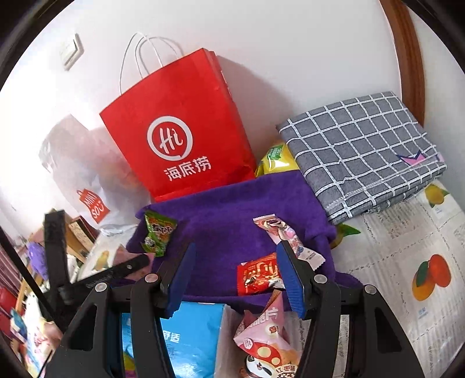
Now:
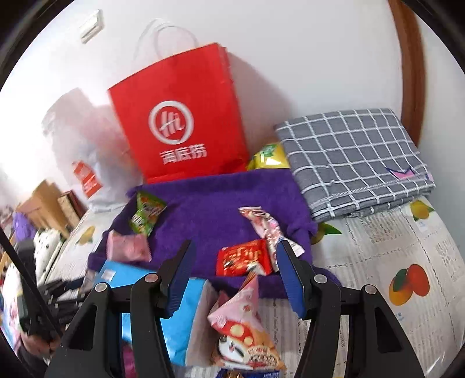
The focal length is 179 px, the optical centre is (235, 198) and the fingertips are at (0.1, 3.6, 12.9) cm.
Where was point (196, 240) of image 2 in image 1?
[210, 256]
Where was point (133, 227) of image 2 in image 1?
[146, 248]
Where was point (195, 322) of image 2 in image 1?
[219, 346]
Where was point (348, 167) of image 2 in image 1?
[359, 161]
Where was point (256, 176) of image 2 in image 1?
[265, 182]
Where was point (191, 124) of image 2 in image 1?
[190, 137]
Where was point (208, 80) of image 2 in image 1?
[200, 89]
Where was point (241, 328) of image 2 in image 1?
[268, 349]
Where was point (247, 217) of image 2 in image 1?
[262, 227]
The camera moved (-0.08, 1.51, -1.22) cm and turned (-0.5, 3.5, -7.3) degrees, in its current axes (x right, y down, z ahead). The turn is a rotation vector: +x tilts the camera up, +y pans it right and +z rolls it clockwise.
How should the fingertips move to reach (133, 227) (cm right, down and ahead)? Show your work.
In image 1: (146, 248)
Lens distortion: too large to triangulate
Estimated depth ~ 28.7 cm
Right of the camera ~ -18.8 cm
Down from the camera ~ 5.3 cm
Offset = (right, down, depth) - fingertips = (-18.8, 5.3, 28.7) - (0.1, 3.6, 12.9) = (-18.9, 1.7, 15.8) cm
Between the fingers? no
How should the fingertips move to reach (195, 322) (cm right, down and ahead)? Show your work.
In image 1: (219, 346)
Lens distortion: too large to triangulate
Estimated depth ~ 12.2 cm
Right of the camera ~ -3.4 cm
Down from the camera ~ 10.5 cm
Offset = (right, down, depth) - fingertips = (-3.4, 10.5, 12.2) - (0.1, 3.6, 12.9) = (-3.5, 6.9, -0.7) cm
Between the fingers? no
